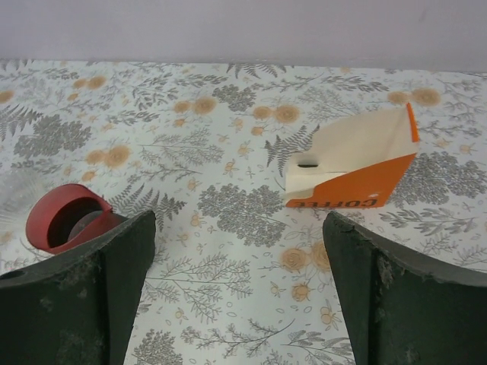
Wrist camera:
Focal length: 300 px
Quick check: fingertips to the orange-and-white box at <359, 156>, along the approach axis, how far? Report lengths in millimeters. 182
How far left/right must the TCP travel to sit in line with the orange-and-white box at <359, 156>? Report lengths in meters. right: 0.153
